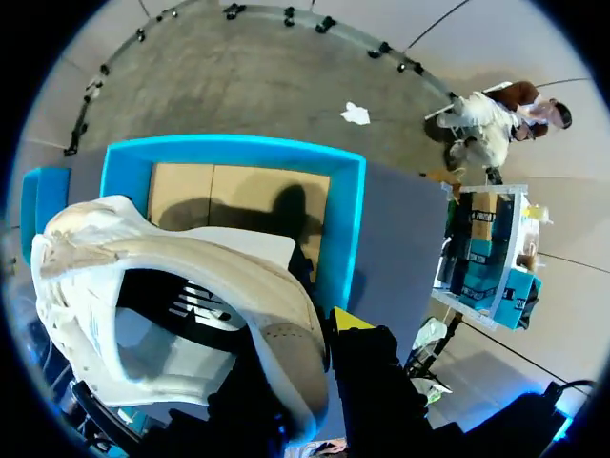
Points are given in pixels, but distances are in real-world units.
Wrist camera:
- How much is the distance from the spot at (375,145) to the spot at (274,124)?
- Roughly 647 mm in a straight line.
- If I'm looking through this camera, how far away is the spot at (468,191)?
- Roughly 1043 mm from the viewpoint.
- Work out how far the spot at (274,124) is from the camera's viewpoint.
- 1023 mm from the camera.
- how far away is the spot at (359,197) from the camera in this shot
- 232 mm or so.
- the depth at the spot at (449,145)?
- 1327 mm from the camera.
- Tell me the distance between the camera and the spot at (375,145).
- Close to 1178 mm.
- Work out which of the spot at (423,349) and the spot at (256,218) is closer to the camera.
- I'd say the spot at (256,218).
